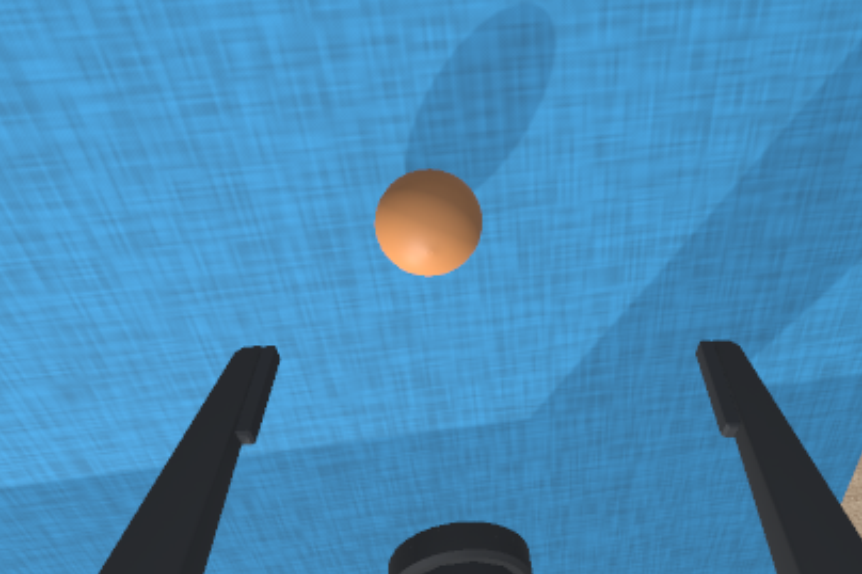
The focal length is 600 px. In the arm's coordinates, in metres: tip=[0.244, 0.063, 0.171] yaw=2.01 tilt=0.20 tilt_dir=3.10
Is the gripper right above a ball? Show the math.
Ball: pixel (427, 222)
Spot straight below the gripper: (453, 98)
Gap right in the picture ≈ -0.012 m
Gap up in the picture ≈ -0.030 m
Picture right, in the arm's axes = (cos(yaw), sin(yaw)) = (cos(2.01), sin(2.01)) = (-0.425, 0.905)
Picture up, in the arm's axes = (-sin(yaw), cos(yaw)) = (-0.905, -0.425)
Move = gap right · picture right + gap up · picture up = -0.012 · (-0.425, 0.905) + (-0.030) · (-0.905, -0.425) = (0.032, 0.002) m
Target = tip + move = (0.244, 0.063) + (0.032, 0.002) = (0.276, 0.065) m
Distance to move = √(0.032² + 0.002²) = 0.032 m
Lined up (within 0.02 m)? 0.032 ≥ 0.02, so no
